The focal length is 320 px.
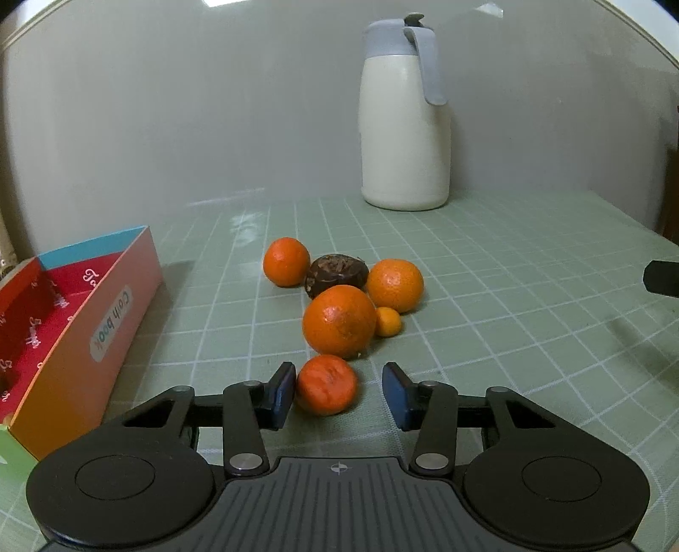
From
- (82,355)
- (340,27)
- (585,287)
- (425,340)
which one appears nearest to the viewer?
(82,355)

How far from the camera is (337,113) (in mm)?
446

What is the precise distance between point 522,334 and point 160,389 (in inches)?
9.39

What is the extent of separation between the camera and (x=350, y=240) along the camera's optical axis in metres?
0.34

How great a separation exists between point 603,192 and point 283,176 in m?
0.75

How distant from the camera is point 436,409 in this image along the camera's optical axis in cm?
8.3

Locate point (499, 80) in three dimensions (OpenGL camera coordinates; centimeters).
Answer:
(29.1, 38.5, -42.4)

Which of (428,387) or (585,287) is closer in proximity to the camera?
(428,387)

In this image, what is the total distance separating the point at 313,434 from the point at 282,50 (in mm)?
509

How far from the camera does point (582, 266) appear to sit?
0.27m

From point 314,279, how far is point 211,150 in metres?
0.36

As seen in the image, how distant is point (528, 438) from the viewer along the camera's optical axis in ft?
0.20

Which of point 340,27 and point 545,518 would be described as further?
point 340,27

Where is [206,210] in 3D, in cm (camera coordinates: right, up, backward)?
(-21.9, 13.6, -48.5)

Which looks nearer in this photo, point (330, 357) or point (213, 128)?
point (330, 357)

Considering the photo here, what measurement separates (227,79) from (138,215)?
28.7 cm

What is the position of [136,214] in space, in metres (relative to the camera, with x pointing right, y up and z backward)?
(-0.369, 0.143, -0.482)

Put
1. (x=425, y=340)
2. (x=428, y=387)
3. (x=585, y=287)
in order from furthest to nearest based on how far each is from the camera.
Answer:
(x=585, y=287), (x=425, y=340), (x=428, y=387)

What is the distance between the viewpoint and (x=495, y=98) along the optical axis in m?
0.44

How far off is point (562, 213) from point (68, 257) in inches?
26.67

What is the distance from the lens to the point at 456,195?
0.47 m

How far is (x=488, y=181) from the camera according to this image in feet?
1.72

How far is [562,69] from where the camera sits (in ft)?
1.32
